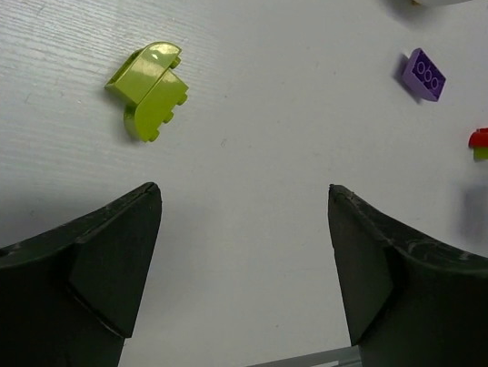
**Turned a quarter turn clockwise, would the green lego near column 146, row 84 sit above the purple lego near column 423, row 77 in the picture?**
yes

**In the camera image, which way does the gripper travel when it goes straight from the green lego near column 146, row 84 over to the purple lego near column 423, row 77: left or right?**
right

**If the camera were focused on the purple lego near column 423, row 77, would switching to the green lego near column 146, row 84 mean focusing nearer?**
yes

